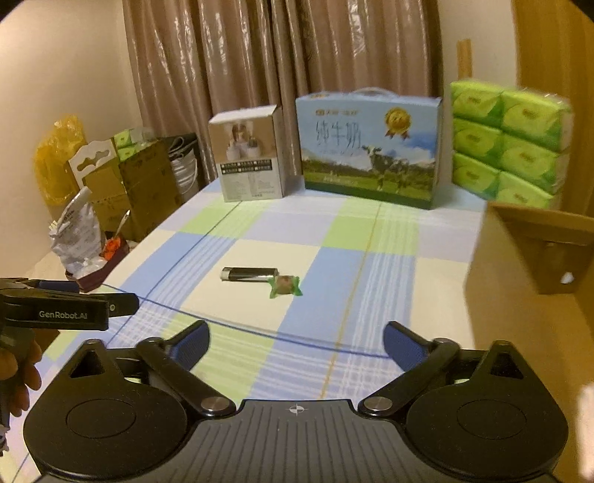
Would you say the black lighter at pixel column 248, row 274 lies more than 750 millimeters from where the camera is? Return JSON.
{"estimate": false}
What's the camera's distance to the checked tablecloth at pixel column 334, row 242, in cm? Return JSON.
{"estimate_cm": 44.1}
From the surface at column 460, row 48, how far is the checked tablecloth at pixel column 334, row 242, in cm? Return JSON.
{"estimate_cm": 86.7}
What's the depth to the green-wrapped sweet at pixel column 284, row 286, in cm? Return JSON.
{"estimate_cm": 36.5}
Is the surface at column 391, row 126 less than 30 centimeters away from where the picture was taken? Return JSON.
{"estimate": false}
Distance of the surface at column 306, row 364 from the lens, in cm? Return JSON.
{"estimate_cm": 27.6}
